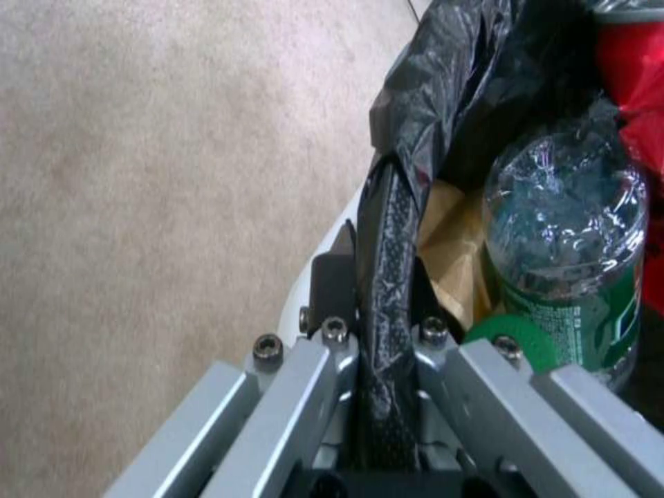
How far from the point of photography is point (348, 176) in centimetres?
81.8

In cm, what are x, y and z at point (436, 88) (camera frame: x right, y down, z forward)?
(3.1, -3.6, 10.1)

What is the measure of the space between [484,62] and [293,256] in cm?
55.5

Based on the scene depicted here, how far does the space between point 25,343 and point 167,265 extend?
0.18 meters

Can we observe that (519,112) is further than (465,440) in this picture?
Yes

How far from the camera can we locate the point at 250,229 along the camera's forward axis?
629 millimetres

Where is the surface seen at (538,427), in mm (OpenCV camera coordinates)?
(39, 25, 63)

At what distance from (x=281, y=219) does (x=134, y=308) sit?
0.28 metres

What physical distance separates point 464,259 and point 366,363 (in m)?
0.10

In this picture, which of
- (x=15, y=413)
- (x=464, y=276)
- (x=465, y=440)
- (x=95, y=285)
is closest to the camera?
(x=465, y=440)

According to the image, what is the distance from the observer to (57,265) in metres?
0.46

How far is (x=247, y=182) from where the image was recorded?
659mm

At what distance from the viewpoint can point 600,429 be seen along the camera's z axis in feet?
0.21

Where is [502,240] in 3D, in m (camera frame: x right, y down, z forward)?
(0.076, -0.003, 0.149)

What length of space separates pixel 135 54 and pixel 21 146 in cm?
23.2

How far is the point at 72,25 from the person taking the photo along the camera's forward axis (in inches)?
22.92

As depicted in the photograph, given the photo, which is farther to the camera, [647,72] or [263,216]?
[263,216]

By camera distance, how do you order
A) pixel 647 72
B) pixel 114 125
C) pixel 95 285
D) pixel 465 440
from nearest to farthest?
pixel 465 440
pixel 647 72
pixel 95 285
pixel 114 125

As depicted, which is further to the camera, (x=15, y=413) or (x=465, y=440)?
(x=15, y=413)

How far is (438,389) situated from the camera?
8.9 cm

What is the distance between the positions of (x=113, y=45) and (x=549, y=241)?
0.73 meters

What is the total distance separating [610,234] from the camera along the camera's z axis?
13.0 centimetres

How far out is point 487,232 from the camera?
155 millimetres
